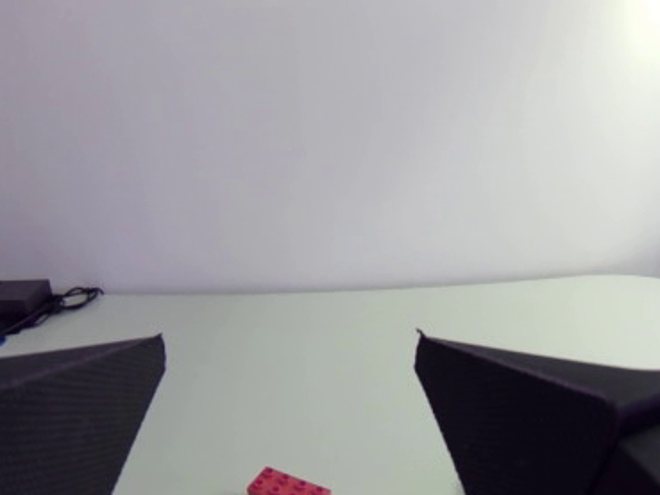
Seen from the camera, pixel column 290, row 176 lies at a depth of 74.4 centimetres.
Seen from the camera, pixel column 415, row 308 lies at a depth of 73.2 centimetres.
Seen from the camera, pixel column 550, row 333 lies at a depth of 61.3 centimetres.
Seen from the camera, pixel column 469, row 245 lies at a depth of 82.0 centimetres.
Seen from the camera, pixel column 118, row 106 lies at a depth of 66.5 centimetres.
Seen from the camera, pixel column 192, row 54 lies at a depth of 65.2 centimetres.
